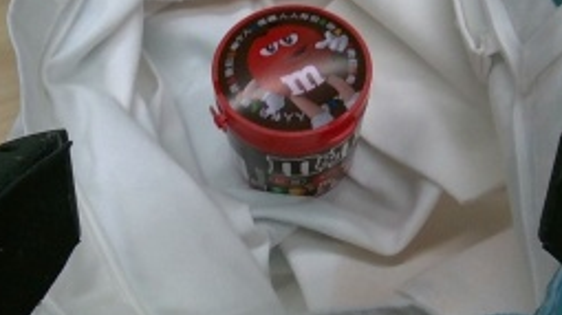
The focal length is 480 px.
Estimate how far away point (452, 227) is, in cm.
23.2
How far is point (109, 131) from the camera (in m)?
0.21
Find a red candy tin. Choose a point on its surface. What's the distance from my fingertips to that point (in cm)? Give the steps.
Where the fingertips would meet: pixel (318, 156), depth ≈ 11.2 cm
Red candy tin: pixel (294, 71), depth ≈ 18.8 cm
Ahead = object depth − fingertip depth = 18.8 − 11.2 = 7.6 cm
Right of the fingertips ≈ -0.3 cm
Down from the fingertips ≈ -3.2 cm
Distance = √(ahead² + right² + down²) = √(7.6² + (-0.3)² + (-3.2)²) = 8.3 cm
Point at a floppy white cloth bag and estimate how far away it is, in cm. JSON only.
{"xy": [351, 291], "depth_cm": 20.8}
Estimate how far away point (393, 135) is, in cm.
24.9
